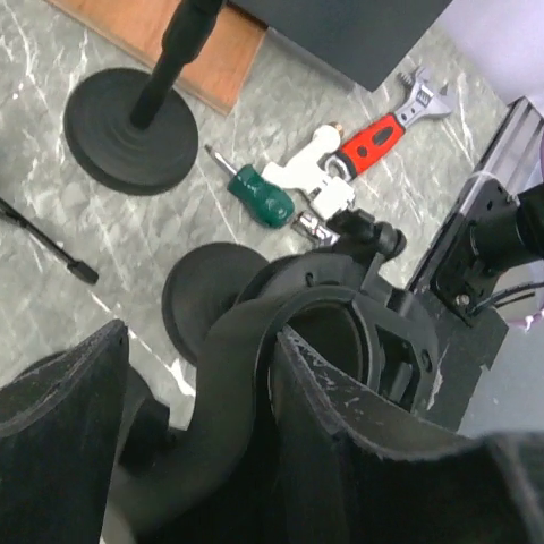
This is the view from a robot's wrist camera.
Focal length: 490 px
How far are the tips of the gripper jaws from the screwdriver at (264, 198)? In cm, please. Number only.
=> 28.0
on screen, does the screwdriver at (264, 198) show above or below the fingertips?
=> above
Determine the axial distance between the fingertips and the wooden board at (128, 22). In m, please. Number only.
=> 0.349
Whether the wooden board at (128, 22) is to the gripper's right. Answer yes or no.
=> no
